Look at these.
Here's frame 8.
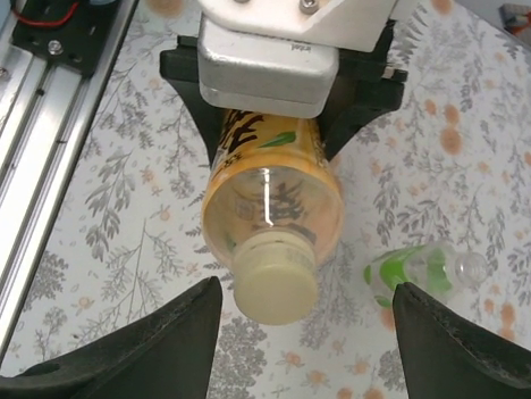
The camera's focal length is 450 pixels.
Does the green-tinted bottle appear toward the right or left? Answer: right
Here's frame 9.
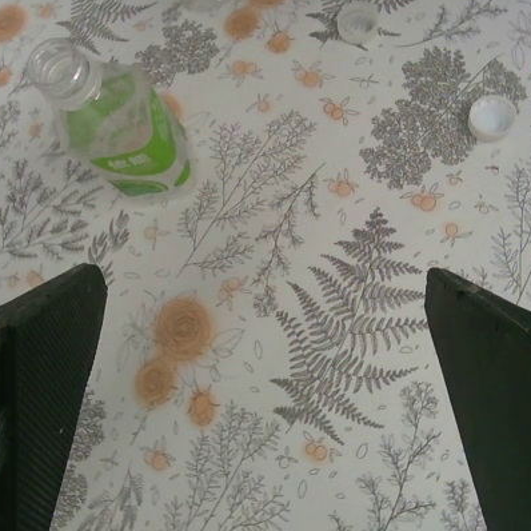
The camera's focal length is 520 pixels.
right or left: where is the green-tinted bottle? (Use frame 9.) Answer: left
